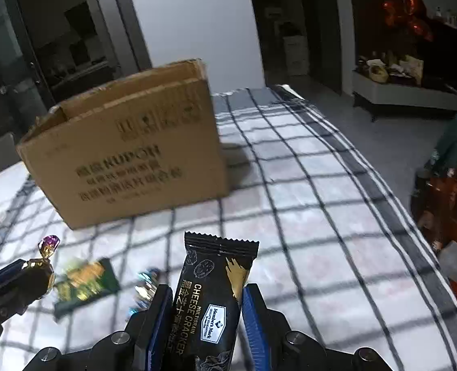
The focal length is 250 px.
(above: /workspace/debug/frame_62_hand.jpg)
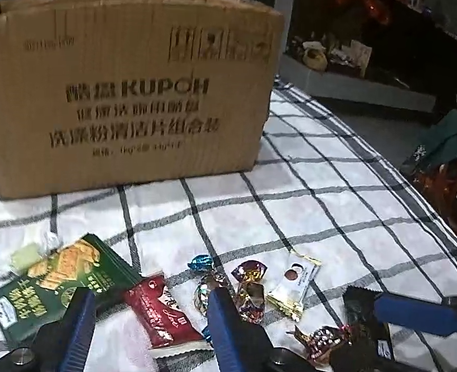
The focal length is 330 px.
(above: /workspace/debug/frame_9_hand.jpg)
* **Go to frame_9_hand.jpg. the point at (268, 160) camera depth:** 34.5 cm
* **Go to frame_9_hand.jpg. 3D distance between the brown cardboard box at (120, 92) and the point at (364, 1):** 272.0 cm
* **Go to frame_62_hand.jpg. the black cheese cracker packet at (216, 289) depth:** 11.4 cm
